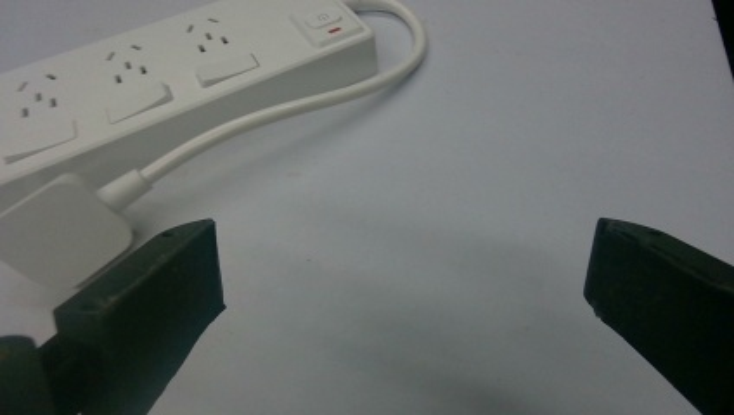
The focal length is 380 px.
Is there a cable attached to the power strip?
Yes, a white cable is attached to the power strip.
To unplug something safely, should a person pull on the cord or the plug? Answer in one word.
Plug
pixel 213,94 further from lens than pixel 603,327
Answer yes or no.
Yes
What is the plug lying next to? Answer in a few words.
Next to the power strip
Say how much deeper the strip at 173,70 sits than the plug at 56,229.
The gap is 0.052 meters.
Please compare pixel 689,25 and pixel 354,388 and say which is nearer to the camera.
Pixel 354,388, it seems.
